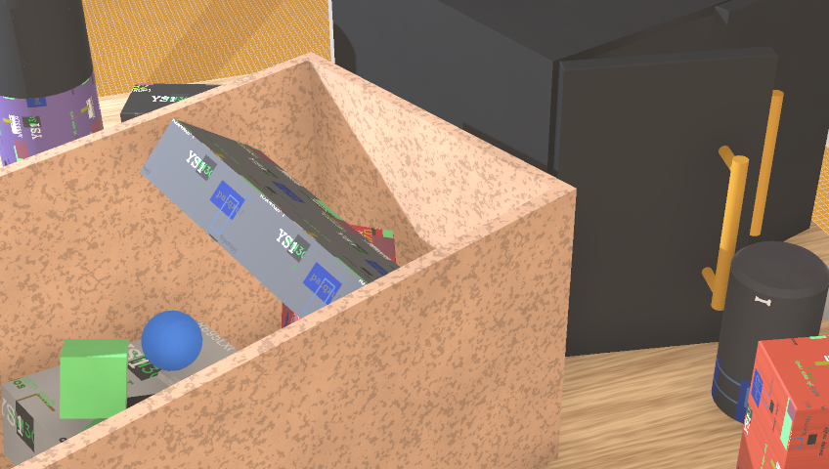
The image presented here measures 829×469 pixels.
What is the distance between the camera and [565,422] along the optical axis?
2.982ft

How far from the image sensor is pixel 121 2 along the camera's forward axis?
3.47 meters

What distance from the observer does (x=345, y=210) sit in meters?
0.95

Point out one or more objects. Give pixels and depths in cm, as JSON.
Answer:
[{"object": "can", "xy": [764, 310], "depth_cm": 84.3}, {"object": "ball", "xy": [171, 340], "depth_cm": 81.5}]

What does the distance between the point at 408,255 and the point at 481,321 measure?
170 mm

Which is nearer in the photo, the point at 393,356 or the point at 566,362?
the point at 393,356

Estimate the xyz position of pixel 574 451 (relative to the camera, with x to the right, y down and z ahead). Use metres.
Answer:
(0.112, 0.152, 0.884)

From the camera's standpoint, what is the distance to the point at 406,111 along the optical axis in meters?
0.84

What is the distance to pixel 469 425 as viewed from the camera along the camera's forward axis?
78.6cm

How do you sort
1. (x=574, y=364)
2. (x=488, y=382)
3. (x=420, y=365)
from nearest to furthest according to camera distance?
(x=420, y=365), (x=488, y=382), (x=574, y=364)

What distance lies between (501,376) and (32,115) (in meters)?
0.47

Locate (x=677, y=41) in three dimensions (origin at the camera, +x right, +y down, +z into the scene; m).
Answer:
(0.243, -0.178, 1.163)

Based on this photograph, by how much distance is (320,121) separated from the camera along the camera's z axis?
0.93m

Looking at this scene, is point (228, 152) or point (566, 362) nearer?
point (228, 152)

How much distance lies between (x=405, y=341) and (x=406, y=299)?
0.03 meters

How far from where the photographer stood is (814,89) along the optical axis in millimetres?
1016

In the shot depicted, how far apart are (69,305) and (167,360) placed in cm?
8.9

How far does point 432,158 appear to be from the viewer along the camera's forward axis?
841mm
